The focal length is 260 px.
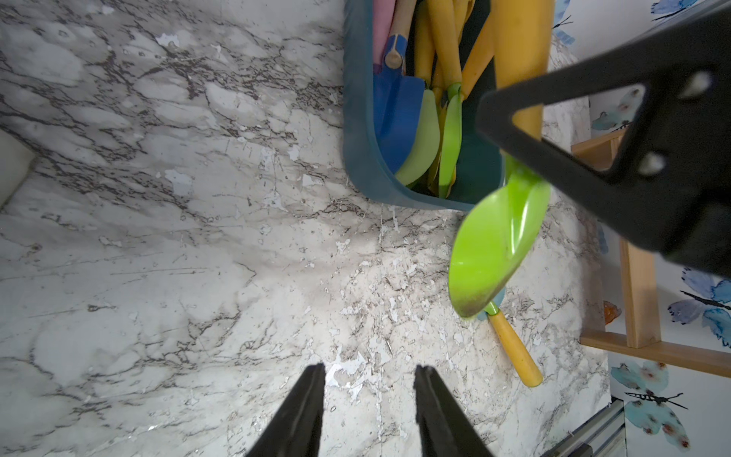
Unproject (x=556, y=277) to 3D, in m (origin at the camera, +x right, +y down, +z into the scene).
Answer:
(0.331, 0.073, 0.451)

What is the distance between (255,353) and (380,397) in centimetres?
12.5

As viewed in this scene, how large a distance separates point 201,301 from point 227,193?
7.2 centimetres

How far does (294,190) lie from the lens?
0.21 meters

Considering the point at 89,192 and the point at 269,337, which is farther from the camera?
the point at 269,337

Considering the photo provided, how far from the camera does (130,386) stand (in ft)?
0.49

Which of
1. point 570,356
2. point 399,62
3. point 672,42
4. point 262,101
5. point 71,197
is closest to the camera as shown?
point 672,42

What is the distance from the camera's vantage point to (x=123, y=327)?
150 mm

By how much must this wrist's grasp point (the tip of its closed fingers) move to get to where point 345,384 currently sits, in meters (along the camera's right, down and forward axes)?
(-0.020, 0.073, 0.127)

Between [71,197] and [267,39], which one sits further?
[267,39]

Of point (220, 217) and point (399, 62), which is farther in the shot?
point (399, 62)

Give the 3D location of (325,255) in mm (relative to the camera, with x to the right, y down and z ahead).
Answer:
(-37, 18, 221)

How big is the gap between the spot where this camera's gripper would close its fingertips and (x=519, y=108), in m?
0.11

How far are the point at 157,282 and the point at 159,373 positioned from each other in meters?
0.05

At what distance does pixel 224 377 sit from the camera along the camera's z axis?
175 millimetres

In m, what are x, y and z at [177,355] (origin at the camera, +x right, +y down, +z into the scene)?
(-0.122, 0.073, 0.163)

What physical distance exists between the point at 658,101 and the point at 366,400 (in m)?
0.25

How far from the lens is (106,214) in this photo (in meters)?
0.15

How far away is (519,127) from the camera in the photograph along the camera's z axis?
101 millimetres

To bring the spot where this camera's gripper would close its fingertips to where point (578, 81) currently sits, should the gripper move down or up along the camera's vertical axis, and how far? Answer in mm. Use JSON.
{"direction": "up", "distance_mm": 98}

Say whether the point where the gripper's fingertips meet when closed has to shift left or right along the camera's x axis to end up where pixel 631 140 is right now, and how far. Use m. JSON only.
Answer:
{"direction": "right", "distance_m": 0.077}

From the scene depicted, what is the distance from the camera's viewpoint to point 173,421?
159mm

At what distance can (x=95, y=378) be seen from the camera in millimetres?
143

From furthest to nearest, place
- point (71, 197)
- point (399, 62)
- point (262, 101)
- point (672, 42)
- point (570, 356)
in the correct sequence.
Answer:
point (570, 356) → point (399, 62) → point (262, 101) → point (71, 197) → point (672, 42)

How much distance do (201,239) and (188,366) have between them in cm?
7.7

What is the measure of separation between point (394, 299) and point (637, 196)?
0.675 feet

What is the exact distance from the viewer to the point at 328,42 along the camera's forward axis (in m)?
0.24
